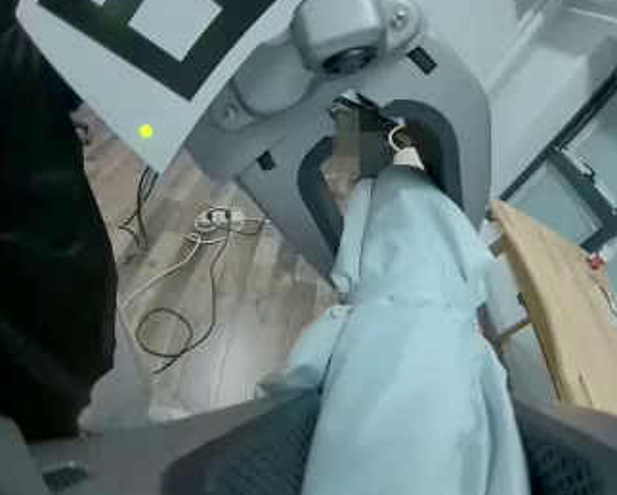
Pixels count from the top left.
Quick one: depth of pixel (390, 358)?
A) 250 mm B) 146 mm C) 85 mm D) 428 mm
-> C
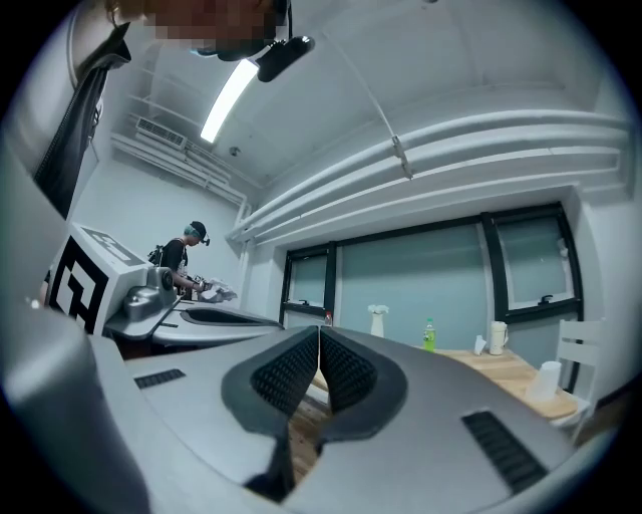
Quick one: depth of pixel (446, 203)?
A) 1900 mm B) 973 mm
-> B
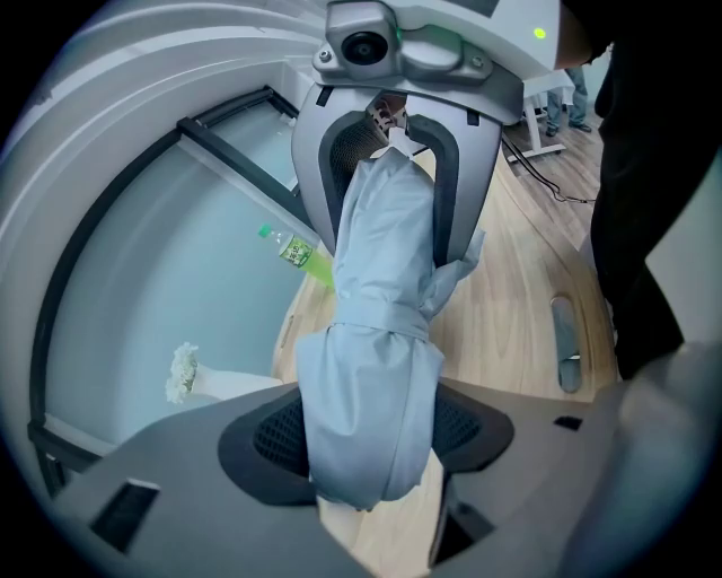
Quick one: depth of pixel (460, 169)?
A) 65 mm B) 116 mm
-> A
